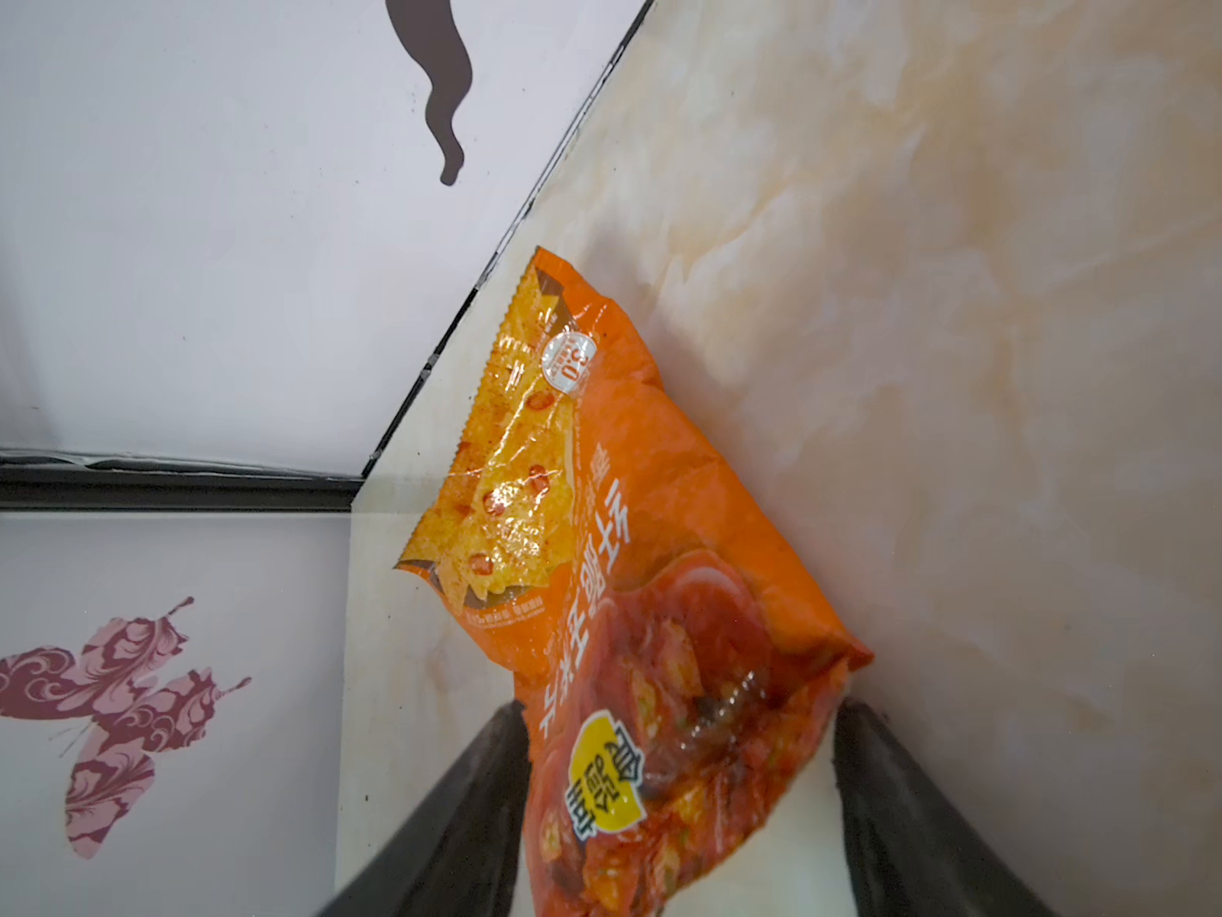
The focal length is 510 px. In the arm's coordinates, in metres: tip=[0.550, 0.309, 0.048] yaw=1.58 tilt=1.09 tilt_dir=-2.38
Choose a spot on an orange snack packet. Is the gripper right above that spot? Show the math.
Orange snack packet: pixel (601, 516)
Spot straight below the gripper: (707, 719)
Error right in the picture ≈ -0.031 m
Error up in the picture ≈ 0.038 m
Picture right, in the arm's axes = (cos(yaw), sin(yaw)) = (cos(1.58), sin(1.58)) = (-0.009, 1.000)
Picture up, in the arm's axes = (-sin(yaw), cos(yaw)) = (-1.000, -0.009)
Move = error right × picture right + error up × picture up = -0.031 × (-0.009, 1.000) + 0.038 × (-1.000, -0.009) = (-0.038, -0.031) m
New position = tip + move = (0.550, 0.309) + (-0.038, -0.031) = (0.512, 0.278) m
Distance to move = √((-0.038)² + (-0.031)²) = 0.049 m
Lined up (within 0.02 m)? 0.049 ≥ 0.02, so no
